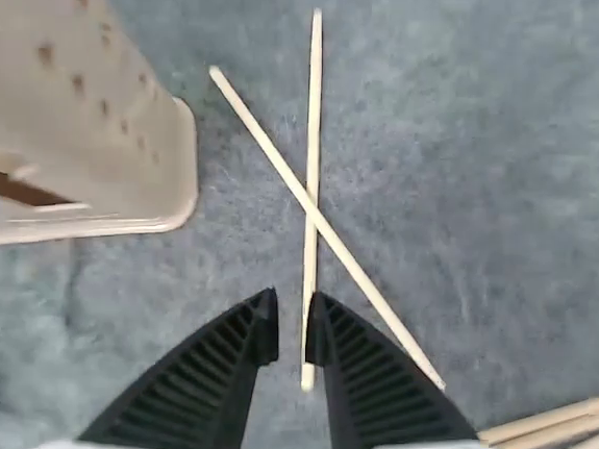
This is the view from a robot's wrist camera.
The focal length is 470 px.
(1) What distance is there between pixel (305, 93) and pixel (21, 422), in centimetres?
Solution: 22.3 cm
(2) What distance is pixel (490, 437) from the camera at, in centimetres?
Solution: 21.5 cm
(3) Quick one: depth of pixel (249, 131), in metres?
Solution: 0.255 m
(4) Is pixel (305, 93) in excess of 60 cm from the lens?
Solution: No
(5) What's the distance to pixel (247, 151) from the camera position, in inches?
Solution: 10.0 in
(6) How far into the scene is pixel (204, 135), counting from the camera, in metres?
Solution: 0.257 m
